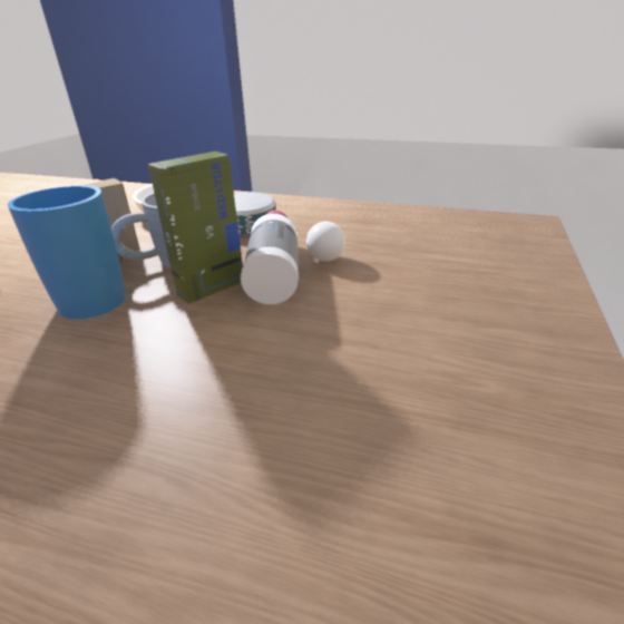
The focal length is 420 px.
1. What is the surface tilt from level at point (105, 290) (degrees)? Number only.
85
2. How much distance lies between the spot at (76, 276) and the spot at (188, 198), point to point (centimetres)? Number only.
12
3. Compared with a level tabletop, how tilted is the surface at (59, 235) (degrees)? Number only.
89
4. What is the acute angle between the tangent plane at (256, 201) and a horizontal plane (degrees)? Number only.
0
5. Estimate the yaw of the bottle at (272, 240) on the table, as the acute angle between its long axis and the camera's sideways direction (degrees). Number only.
88
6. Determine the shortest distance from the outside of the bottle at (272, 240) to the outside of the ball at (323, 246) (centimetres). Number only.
1
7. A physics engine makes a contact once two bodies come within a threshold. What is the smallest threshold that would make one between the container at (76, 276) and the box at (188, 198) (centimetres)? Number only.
5
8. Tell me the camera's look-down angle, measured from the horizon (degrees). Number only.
32
